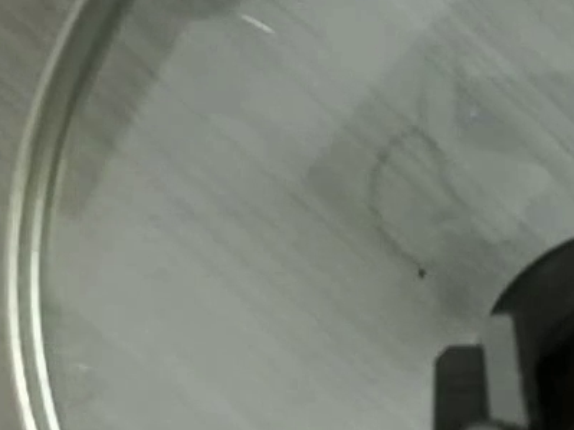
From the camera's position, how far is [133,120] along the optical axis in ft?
0.824

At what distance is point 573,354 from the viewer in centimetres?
15.4

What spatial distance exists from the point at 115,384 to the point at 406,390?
71mm

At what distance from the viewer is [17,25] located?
0.253 m

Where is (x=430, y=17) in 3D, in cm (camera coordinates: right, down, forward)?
(3.2, -4.4, 23.4)

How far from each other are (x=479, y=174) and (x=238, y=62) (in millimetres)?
60

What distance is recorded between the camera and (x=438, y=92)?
237 mm

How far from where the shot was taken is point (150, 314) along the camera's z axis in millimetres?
261

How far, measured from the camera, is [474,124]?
23.6cm

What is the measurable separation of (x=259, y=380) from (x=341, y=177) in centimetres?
5.4

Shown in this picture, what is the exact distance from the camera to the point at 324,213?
248 millimetres

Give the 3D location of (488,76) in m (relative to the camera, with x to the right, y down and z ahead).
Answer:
(0.045, -0.031, 0.233)

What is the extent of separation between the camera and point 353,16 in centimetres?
23.8

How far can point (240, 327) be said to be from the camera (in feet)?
0.845

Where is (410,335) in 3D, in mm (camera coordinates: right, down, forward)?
(30, 29, 250)
